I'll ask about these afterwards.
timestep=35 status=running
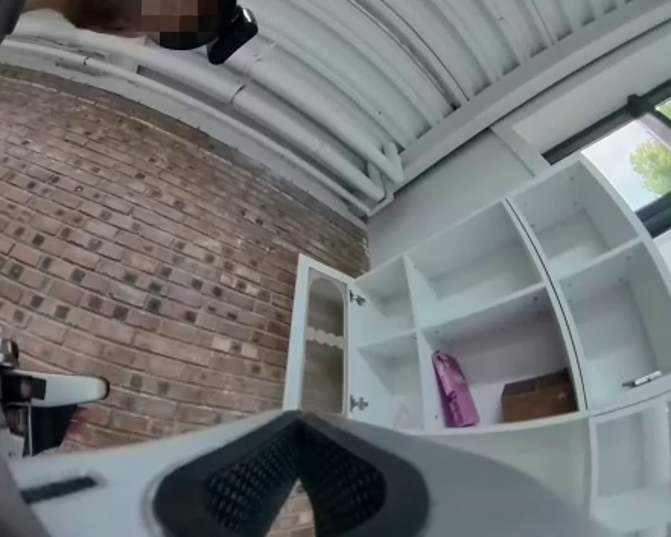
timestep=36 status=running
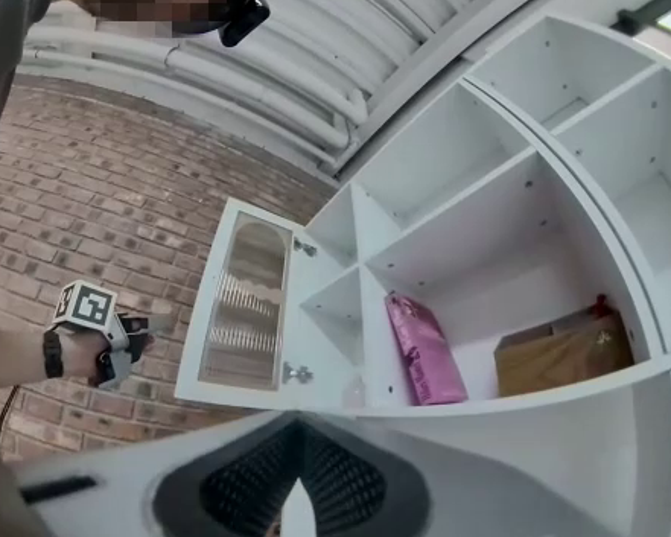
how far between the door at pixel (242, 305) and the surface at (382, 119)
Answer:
1273 mm.
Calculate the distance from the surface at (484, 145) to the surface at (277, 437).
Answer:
786 mm.
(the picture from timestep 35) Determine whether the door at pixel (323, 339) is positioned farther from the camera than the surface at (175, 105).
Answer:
No.
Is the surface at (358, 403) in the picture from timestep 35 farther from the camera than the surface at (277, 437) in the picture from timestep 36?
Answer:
Yes.
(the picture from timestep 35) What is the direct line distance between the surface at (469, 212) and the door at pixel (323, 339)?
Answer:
974 mm.
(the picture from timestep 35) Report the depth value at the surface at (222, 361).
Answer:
630 mm.
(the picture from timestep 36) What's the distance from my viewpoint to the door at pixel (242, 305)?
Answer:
586 mm.
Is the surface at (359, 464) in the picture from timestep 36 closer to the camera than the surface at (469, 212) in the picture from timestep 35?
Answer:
Yes.
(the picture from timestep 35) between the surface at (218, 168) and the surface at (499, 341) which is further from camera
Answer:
The surface at (218, 168).
